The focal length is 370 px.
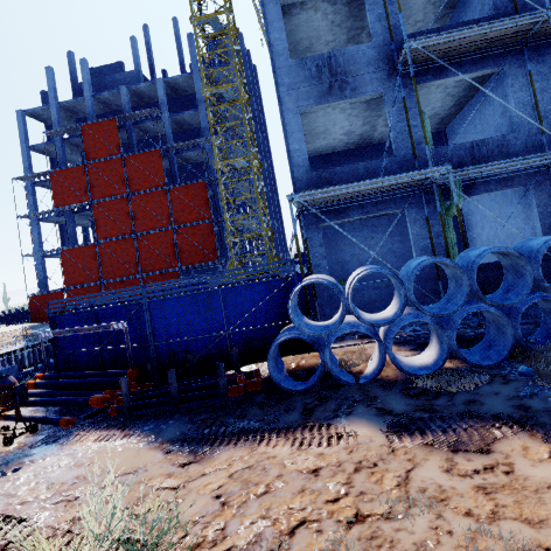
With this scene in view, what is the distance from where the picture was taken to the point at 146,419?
822cm

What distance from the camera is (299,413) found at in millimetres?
7252

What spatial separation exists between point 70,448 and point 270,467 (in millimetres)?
4244

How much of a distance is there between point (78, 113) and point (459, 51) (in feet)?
145

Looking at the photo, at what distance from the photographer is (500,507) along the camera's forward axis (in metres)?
3.94

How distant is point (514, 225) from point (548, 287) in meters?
7.92

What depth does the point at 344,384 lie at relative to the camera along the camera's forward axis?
7.76 metres

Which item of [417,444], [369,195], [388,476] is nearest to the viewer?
[388,476]

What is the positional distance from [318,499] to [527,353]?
5.46m

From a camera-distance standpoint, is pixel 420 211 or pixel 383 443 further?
pixel 420 211

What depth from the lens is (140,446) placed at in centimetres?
704

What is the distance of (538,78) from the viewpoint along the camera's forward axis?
11.0 meters

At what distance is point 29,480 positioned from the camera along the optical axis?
6.54m

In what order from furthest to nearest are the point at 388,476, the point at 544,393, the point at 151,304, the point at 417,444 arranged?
the point at 151,304, the point at 544,393, the point at 417,444, the point at 388,476

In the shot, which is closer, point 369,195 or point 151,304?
point 151,304

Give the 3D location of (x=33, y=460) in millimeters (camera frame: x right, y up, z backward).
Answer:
(-4256, -3210, -7299)

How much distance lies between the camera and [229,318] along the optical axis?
974 centimetres

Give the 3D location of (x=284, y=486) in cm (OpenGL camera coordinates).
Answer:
(13, -257, -492)

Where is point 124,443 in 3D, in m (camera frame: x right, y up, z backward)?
(-2.69, -2.95, -7.28)

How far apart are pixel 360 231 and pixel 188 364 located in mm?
13022

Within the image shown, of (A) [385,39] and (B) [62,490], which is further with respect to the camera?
(A) [385,39]

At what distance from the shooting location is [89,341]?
36.9 ft

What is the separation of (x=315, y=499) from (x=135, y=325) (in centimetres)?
723
